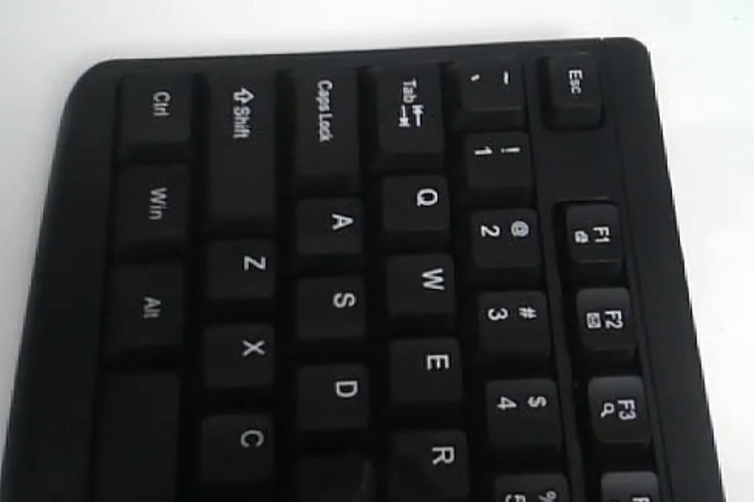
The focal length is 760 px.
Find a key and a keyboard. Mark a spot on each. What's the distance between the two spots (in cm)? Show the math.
Key: pixel (241, 96), depth ≈ 17.3 cm
Keyboard: pixel (317, 266), depth ≈ 16.2 cm
Offset in the image plane ≈ 4.3 cm
Depth offset = 17.3 - 16.2 = 1.1 cm
Straight-line distance = √(offset in the image plane² + depth offset²) = √(4.3² + 1.1²) = 4.4 cm
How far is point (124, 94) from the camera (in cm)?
17.6
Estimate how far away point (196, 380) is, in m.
0.156
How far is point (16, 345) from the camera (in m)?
0.175
